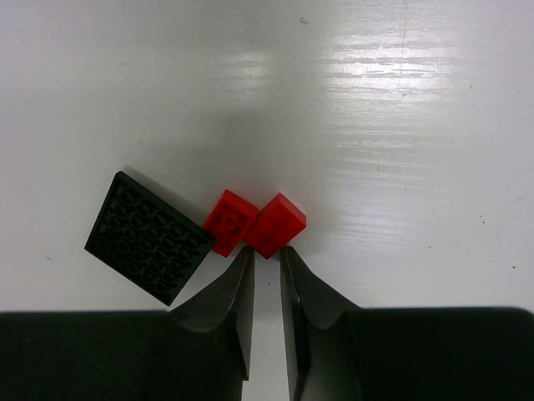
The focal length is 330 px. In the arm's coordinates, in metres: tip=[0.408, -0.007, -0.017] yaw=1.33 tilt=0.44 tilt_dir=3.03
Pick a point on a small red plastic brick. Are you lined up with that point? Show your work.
Small red plastic brick: at (232, 216)
Going straight down, the gripper lands at: (266, 252)
Offset right in the image ~ -0.014 m
Offset up in the image ~ 0.022 m
Image right, in the arm's axes = (cos(yaw), sin(yaw)) = (cos(1.33), sin(1.33)) = (0.238, 0.971)
Image up, in the arm's axes = (-sin(yaw), cos(yaw)) = (-0.971, 0.238)
Move = offset right * image right + offset up * image up = -0.014 * (0.238, 0.971) + 0.022 * (-0.971, 0.238) = (-0.025, -0.008) m
New position = tip + move = (0.408, -0.007) + (-0.025, -0.008) = (0.383, -0.015) m
Distance to move = sqrt((-0.025)**2 + (-0.008)**2) = 0.026 m
Lined up (within 0.02 m)? 0.026 >= 0.02, so no
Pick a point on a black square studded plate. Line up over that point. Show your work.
Black square studded plate: at (143, 238)
Going straight down, the gripper lands at: (266, 252)
Offset right in the image ~ -0.053 m
Offset up in the image ~ 0.010 m
Image right, in the arm's axes = (cos(yaw), sin(yaw)) = (cos(1.33), sin(1.33)) = (0.238, 0.971)
Image up, in the arm's axes = (-sin(yaw), cos(yaw)) = (-0.971, 0.238)
Move = offset right * image right + offset up * image up = -0.053 * (0.238, 0.971) + 0.010 * (-0.971, 0.238) = (-0.022, -0.049) m
New position = tip + move = (0.408, -0.007) + (-0.022, -0.049) = (0.386, -0.056) m
Distance to move = sqrt((-0.022)**2 + (-0.049)**2) = 0.054 m
Lined up before the move (within 0.02 m)? 0.054 >= 0.02, so no
